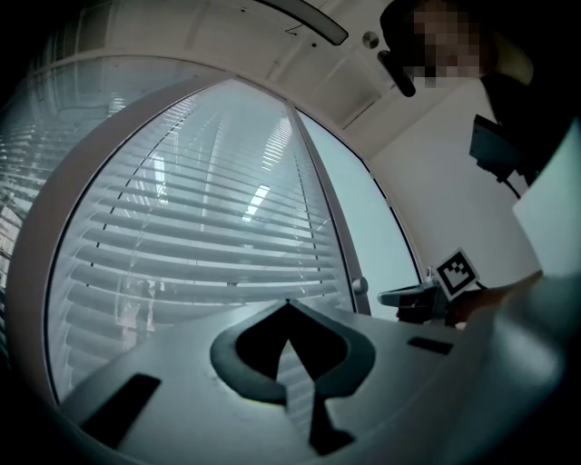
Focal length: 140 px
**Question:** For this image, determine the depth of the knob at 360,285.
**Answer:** It's 21.0 cm away.

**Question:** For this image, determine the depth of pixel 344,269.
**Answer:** It's 23.8 cm away.

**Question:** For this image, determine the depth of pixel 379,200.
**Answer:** It's 88.8 cm away.

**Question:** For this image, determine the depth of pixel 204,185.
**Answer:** It's 16.7 cm away.

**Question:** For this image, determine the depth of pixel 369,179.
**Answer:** It's 100.0 cm away.

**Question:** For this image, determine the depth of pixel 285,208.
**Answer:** It's 24.1 cm away.

